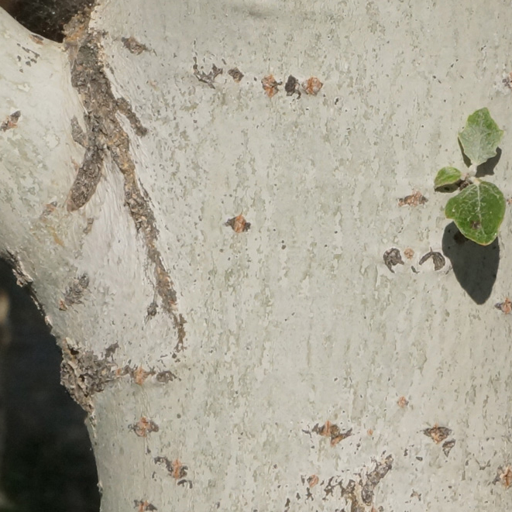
<question>Find the distance between the small green leaf at (478, 211) and the camera. I need it in millimeters.</question>
<answer>737</answer>
<question>How much distance separates the camera from the green leaf cluster? I need it in millimeters.</question>
<answer>742</answer>
<question>Estimate depth: the surface at (216, 31). I need it in millimeters.</question>
<answer>748</answer>
<question>What's the straight distance from the small green leaf at (478, 211) over to the green leaf cluster at (473, 190)? I need it in millimeters.</question>
<answer>12</answer>
<question>So how far away from us is the surface at (317, 148) in this picture? I need it in millimeters.</question>
<answer>739</answer>
<question>Measure the straight-line distance from the surface at (216, 31) to the surface at (345, 359). I need it in millimeters.</question>
<answer>177</answer>
<question>Range to the surface at (261, 125)? I need it in millimeters.</question>
<answer>744</answer>
